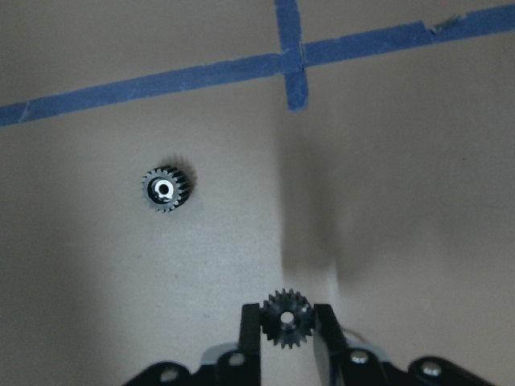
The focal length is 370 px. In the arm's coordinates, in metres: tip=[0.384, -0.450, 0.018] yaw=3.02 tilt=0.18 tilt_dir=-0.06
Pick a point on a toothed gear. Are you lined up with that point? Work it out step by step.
Toothed gear: pixel (286, 313)
Spot straight below the gripper: (286, 327)
Error right in the image ~ 0.000 m
Error up in the image ~ 0.007 m
Image right, in the arm's axes = (cos(yaw), sin(yaw)) = (cos(3.02), sin(3.02)) = (-0.993, 0.121)
Image up, in the arm's axes = (-sin(yaw), cos(yaw)) = (-0.121, -0.993)
Move = error right * image right + error up * image up = 0.000 * (-0.993, 0.121) + 0.007 * (-0.121, -0.993) = (-0.001, -0.007) m
New position = tip + move = (0.384, -0.450) + (-0.001, -0.007) = (0.383, -0.457) m
Length of the move = sqrt((-0.001)**2 + (-0.007)**2) = 0.007 m
Lined up (within 0.02 m)? 0.007 < 0.02, so yes
